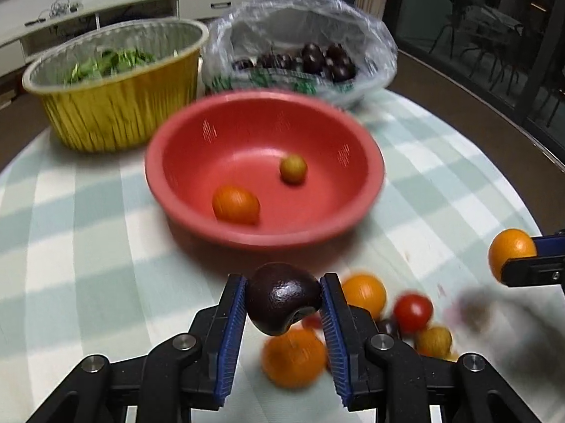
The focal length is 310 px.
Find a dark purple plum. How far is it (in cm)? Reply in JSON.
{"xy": [284, 297], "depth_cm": 10.8}
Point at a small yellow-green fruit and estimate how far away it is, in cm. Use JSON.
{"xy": [293, 169], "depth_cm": 28.8}
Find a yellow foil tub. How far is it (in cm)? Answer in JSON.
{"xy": [117, 106], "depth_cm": 26.9}
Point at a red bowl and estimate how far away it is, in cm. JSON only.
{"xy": [361, 165], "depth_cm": 26.0}
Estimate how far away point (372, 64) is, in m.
0.359
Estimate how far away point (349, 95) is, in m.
0.343
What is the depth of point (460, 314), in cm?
21.7
